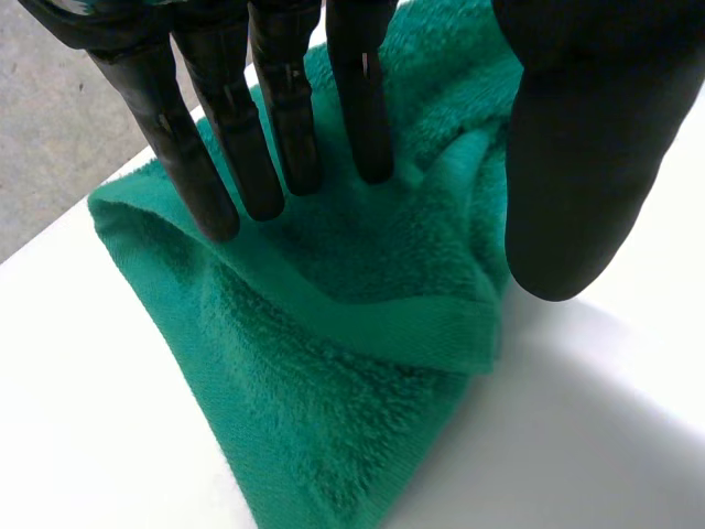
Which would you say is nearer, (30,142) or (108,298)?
(108,298)

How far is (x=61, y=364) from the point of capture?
255 mm

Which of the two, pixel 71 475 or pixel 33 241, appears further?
pixel 33 241

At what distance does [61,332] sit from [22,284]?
0.194 metres

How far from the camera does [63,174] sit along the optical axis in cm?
56.3

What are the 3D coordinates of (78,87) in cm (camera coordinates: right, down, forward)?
(-34.5, -22.7, 53.7)

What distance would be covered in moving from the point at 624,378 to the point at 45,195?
26.04 inches

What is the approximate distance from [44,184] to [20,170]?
0.029 metres

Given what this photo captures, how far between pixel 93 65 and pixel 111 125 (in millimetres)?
72

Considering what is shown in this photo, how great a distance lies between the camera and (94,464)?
0.179 metres

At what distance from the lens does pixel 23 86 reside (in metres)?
0.511

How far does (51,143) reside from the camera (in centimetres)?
54.5

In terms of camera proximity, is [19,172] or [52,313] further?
[19,172]

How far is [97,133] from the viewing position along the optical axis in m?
0.566

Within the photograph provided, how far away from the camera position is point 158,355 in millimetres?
210

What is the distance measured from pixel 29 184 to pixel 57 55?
163 millimetres

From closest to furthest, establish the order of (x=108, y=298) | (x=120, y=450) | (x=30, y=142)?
(x=120, y=450)
(x=108, y=298)
(x=30, y=142)

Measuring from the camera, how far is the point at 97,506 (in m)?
0.163

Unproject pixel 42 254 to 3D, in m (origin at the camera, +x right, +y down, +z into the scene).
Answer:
(-0.345, -0.016, 0.475)

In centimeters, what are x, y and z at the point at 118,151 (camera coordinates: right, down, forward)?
(-32.0, -15.9, 58.5)

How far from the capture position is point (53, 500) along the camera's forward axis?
175 mm

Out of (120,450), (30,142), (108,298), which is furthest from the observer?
(30,142)

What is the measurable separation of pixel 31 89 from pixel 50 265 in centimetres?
24.6
